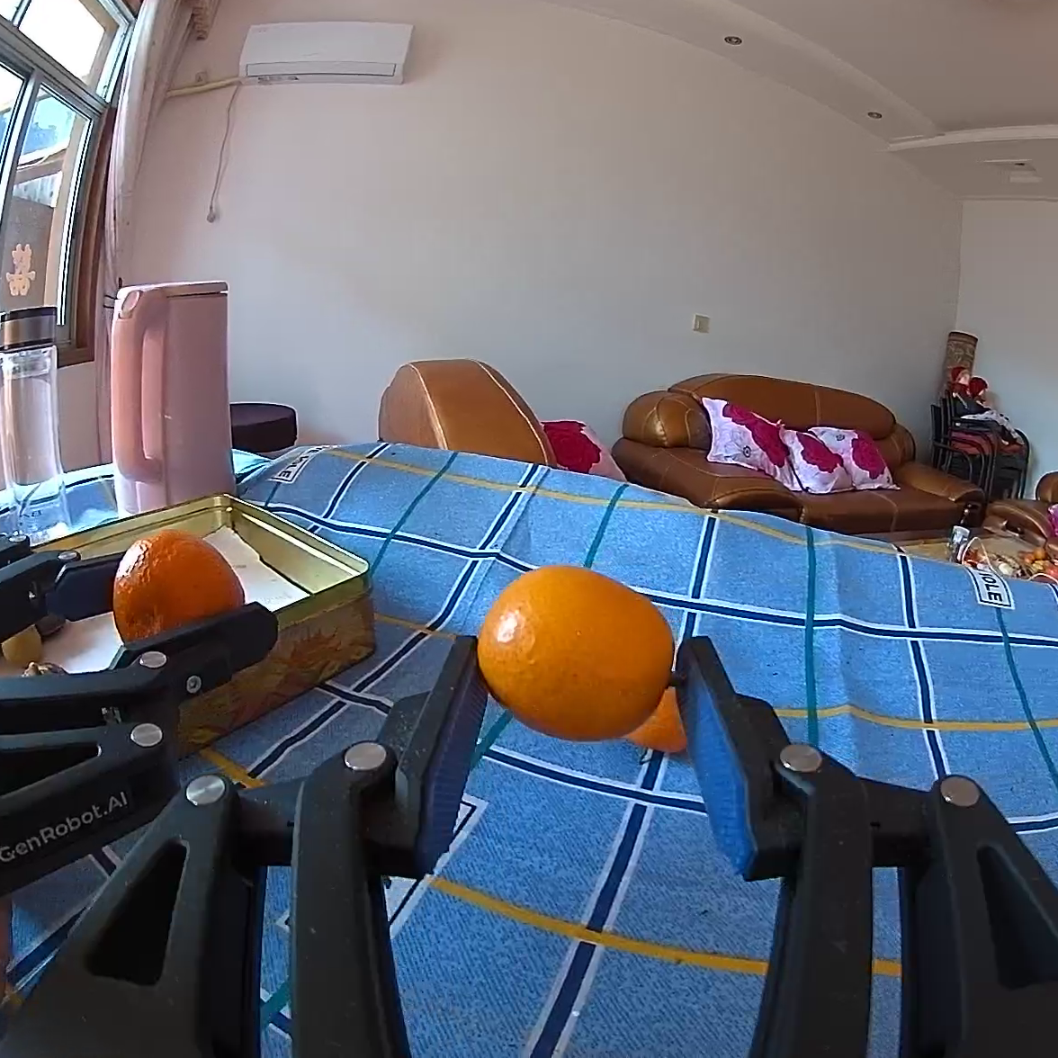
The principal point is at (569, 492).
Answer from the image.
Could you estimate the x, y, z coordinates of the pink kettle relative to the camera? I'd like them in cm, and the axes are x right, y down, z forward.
[-35.0, -15.3, 35.9]

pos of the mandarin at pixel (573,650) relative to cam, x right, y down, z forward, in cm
[-0.1, 2.6, 9.9]

